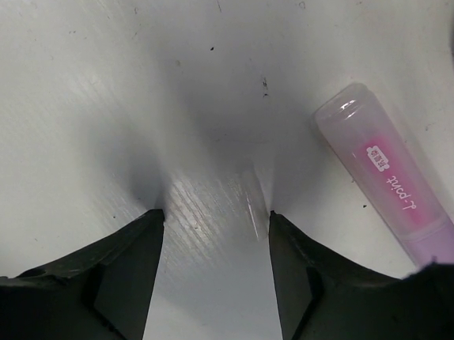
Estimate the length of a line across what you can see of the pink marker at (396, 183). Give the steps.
Actual span ≈ 2.4 cm
Edge pixels: (370, 201), (418, 169)
Span in the image = √((418 - 370)² + (201 - 169)²) = 58 px
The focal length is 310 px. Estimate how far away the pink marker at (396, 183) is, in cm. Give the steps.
Depth = focal length × actual span / span in the image = 310 × 2.4 / 58 = 12.8 cm
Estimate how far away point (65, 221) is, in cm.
14.9
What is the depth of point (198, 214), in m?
0.150
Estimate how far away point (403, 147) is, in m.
0.126
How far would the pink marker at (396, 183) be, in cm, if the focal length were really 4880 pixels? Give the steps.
Depth = focal length × actual span / span in the image = 4880 × 2.4 / 58 = 201.9 cm
